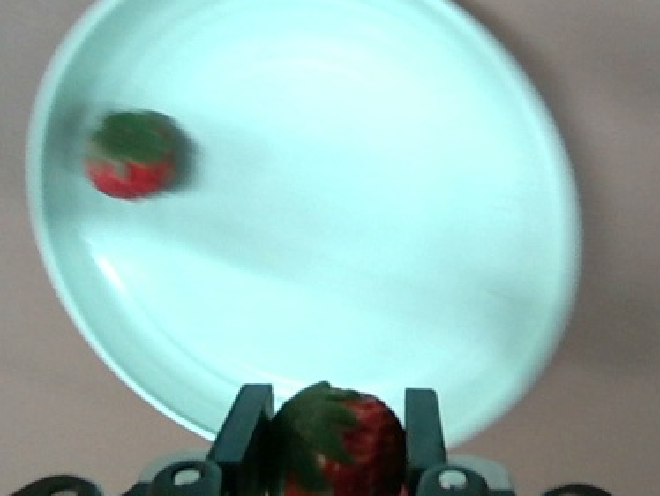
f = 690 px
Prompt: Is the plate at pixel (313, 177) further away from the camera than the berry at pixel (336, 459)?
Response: Yes.

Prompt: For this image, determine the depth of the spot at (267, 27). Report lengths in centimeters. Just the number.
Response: 23.8

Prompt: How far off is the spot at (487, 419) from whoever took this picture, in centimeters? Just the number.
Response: 25.5

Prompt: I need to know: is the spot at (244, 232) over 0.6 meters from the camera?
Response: No.

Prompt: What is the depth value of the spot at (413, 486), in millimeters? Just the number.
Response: 128

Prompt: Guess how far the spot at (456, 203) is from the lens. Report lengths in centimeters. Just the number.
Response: 24.7

